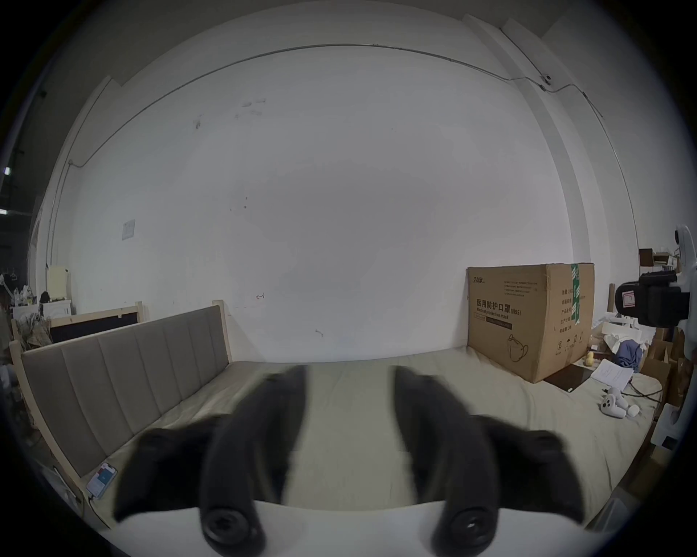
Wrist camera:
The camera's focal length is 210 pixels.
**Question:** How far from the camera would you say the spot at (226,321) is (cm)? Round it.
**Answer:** Around 112 cm

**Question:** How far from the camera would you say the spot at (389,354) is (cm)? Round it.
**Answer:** Around 116 cm

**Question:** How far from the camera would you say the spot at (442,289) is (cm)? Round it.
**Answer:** Around 116 cm

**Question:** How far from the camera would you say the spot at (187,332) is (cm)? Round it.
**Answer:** Around 74 cm

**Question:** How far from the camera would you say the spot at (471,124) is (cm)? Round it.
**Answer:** Around 113 cm

